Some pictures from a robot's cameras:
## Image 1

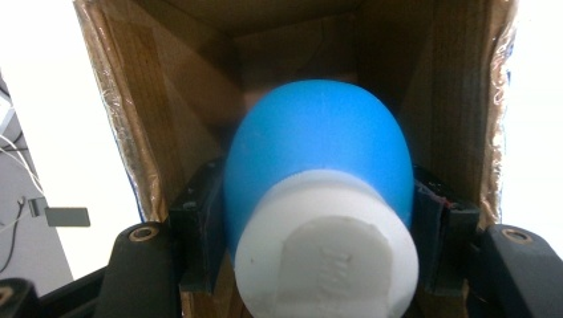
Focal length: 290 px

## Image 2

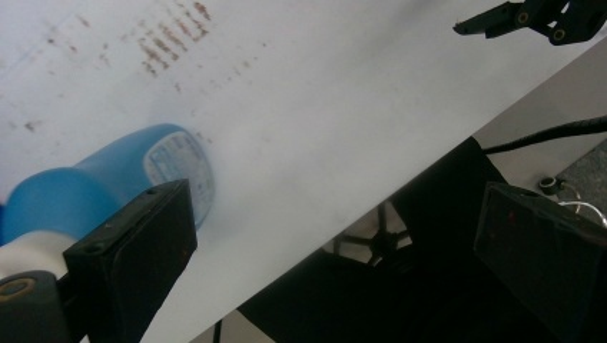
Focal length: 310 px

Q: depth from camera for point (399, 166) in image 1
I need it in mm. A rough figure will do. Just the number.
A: 79
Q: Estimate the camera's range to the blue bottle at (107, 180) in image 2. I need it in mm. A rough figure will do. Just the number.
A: 130
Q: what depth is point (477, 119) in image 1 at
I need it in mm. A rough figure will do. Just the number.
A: 74
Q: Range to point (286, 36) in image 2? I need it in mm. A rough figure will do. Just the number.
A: 254
